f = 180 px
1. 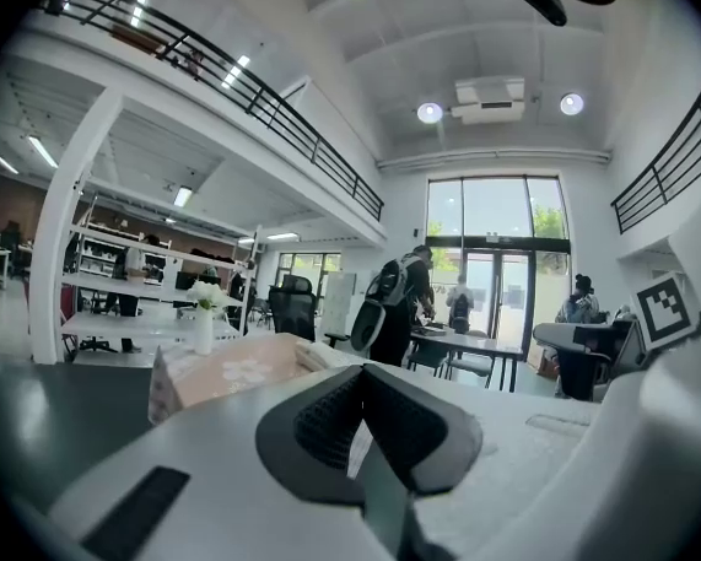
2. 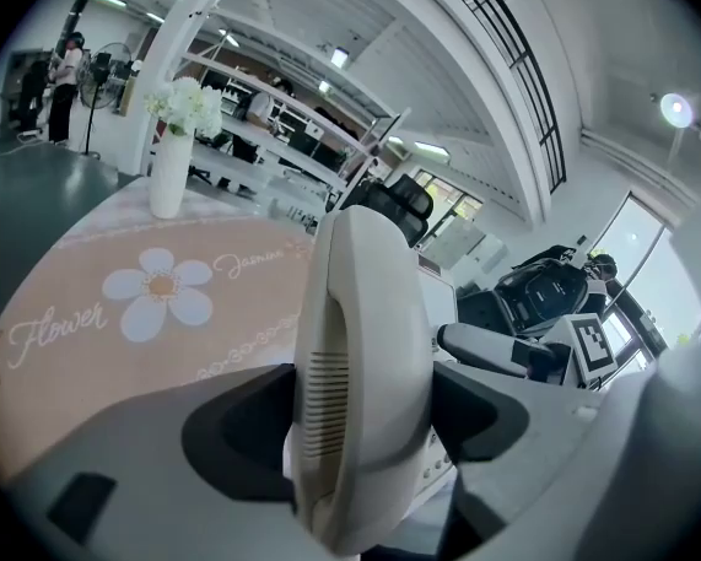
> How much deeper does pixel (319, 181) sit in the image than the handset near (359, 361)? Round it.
Just about 224 cm.
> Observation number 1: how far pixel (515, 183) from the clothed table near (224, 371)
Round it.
577 cm or so.
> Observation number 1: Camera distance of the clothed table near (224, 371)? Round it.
It's about 52 cm away.
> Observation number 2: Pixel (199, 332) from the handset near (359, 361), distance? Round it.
Approximately 26 cm.
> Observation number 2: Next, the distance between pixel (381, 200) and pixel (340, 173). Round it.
roughly 134 cm
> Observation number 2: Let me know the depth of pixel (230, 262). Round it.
Roughly 33 cm from the viewpoint.
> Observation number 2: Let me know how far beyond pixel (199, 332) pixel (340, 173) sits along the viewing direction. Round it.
By about 180 cm.
